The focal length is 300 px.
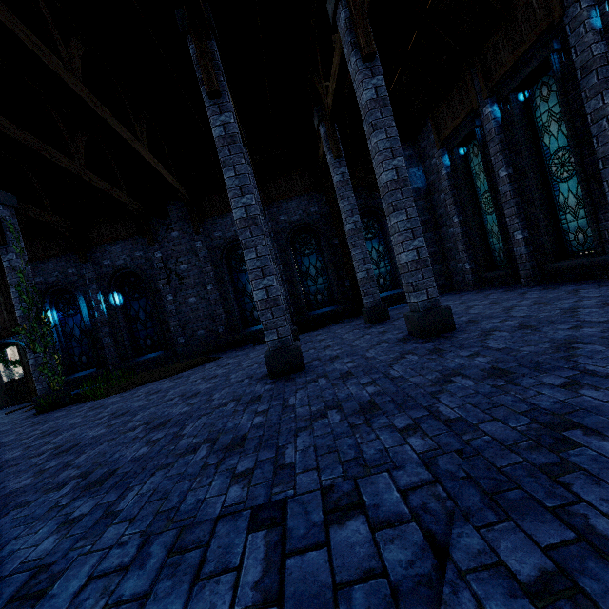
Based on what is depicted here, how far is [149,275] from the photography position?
13.5m

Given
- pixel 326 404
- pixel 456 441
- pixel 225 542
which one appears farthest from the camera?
pixel 326 404

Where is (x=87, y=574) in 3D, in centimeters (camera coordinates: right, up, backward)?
(-139, -173, -195)

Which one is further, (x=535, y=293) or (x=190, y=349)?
(x=190, y=349)

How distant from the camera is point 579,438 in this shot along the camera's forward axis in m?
2.00

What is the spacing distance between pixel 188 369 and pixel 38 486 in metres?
6.88

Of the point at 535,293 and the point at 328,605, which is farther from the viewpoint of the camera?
the point at 535,293

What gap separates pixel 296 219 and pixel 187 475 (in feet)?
39.6

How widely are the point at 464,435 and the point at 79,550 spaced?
116 inches

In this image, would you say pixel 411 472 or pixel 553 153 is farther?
pixel 553 153

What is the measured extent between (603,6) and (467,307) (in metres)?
6.53

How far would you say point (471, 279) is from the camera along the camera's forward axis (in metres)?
12.2

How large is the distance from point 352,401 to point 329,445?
101 cm

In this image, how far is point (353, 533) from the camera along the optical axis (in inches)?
68.1

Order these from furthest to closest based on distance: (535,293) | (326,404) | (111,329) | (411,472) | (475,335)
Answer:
(111,329)
(535,293)
(475,335)
(326,404)
(411,472)

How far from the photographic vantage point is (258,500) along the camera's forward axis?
87.7 inches

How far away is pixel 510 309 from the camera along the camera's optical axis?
6.58m

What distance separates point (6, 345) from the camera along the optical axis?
13.5 metres

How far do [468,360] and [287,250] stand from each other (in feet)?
33.5

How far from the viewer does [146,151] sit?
928cm

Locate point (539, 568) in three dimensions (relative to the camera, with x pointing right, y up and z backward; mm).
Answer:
(979, -1103, -1271)

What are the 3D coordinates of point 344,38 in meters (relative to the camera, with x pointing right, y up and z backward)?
(0.81, 5.36, -6.13)

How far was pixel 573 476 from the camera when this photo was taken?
1701 mm
